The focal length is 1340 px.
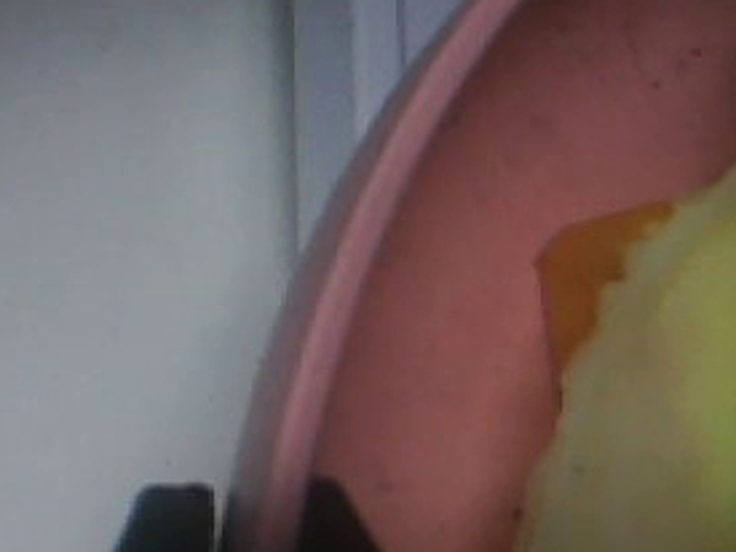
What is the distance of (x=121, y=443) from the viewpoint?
0.239 metres

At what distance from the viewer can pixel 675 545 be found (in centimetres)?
11.7

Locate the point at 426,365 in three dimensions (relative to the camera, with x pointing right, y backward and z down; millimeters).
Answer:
(5, -126, 8)

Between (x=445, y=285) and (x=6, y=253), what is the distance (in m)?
0.130

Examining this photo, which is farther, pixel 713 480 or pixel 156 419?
pixel 156 419

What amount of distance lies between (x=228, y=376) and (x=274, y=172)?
0.041m

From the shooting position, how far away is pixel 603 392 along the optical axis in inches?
4.87

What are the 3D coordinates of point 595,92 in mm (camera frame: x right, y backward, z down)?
(23, -137, -18)

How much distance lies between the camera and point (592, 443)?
123 millimetres

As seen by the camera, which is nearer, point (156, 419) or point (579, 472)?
point (579, 472)

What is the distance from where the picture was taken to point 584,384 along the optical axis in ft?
0.412

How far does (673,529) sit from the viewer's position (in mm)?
118

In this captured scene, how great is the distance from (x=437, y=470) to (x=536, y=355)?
16 mm

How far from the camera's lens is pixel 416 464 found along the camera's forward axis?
12.4cm

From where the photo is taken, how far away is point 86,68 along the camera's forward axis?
24.6cm

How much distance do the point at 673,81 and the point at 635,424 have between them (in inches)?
1.54

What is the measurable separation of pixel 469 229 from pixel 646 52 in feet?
0.091

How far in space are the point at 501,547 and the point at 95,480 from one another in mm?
125

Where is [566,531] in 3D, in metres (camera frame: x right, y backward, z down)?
(0.017, -0.122, 0.023)

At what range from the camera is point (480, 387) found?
129mm
